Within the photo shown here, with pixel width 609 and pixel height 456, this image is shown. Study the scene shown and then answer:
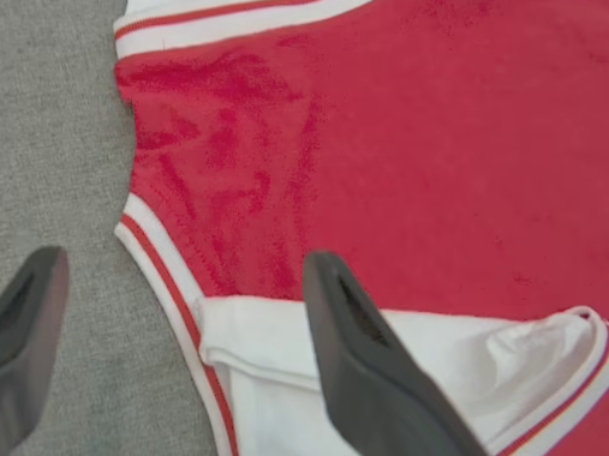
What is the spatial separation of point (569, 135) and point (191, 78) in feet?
0.522

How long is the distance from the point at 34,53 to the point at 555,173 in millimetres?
212

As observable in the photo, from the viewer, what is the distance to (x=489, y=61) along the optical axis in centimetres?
26.9

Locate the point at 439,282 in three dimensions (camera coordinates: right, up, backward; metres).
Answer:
(0.047, -0.020, -0.230)

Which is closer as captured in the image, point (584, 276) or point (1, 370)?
point (1, 370)

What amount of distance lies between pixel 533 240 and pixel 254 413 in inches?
5.15

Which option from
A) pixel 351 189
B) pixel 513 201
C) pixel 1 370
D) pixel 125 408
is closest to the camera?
pixel 1 370

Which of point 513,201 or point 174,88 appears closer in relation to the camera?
point 174,88

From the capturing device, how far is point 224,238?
0.665ft

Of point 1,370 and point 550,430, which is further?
point 550,430

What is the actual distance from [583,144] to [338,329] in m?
0.219

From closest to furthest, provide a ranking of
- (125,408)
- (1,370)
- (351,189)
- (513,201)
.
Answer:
1. (1,370)
2. (125,408)
3. (351,189)
4. (513,201)

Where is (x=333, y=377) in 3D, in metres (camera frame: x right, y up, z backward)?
(0.004, -0.022, -0.089)

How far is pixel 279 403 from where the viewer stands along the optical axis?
0.634ft

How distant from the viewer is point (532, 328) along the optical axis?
0.223 meters

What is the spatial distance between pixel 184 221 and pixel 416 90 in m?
0.112

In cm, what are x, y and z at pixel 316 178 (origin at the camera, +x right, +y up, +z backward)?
(0.4, 1.9, -22.3)

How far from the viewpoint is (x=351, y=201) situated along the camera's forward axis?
226mm

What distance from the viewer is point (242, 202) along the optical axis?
0.686ft

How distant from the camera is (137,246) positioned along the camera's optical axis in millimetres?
194

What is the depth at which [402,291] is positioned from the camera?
22.4cm

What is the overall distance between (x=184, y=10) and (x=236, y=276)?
10.5 centimetres

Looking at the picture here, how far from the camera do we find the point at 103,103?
210 millimetres
